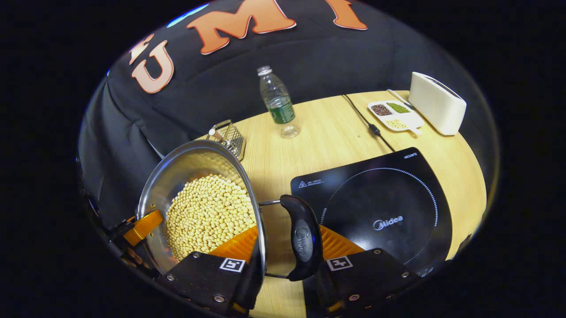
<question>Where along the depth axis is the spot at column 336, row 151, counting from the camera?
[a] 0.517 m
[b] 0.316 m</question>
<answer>b</answer>
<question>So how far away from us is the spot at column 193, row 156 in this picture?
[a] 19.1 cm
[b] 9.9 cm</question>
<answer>a</answer>
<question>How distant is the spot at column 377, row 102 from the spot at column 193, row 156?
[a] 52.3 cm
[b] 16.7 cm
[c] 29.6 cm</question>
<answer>a</answer>
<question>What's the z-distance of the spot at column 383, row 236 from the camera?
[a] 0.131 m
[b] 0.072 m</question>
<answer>a</answer>
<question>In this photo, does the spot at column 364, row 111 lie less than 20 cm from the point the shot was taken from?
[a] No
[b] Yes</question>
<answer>a</answer>
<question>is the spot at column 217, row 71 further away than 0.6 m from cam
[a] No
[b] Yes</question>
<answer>a</answer>
